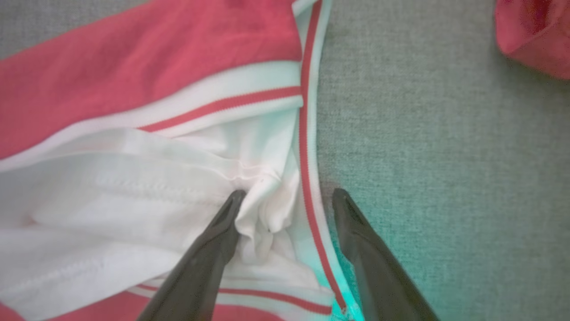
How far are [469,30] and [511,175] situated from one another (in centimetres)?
6.8

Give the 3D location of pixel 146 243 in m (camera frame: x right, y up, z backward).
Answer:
(-0.061, -0.029, -0.096)

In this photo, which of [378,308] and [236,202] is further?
[236,202]

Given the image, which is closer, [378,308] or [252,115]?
[378,308]

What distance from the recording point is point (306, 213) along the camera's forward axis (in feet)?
0.323

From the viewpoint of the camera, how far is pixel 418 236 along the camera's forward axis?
9.8 centimetres

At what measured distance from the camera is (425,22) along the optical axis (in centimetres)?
9.5

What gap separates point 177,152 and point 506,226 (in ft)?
0.495

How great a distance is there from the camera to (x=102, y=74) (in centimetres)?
9.7

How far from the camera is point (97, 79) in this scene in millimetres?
98

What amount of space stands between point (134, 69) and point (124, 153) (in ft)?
0.123

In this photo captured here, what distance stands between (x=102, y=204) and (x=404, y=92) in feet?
0.465

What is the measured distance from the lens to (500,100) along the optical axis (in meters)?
0.093

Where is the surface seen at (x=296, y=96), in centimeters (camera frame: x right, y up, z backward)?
(0.5, 3.4, -9.0)

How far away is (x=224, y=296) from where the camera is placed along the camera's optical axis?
0.329ft

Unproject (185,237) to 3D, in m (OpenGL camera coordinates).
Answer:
(-0.044, -0.026, -0.096)

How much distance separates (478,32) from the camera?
0.093 metres

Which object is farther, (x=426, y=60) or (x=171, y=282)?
(x=426, y=60)

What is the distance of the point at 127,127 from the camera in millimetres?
97

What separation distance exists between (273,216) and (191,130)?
5.1cm

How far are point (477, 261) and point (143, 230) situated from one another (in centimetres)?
15.1
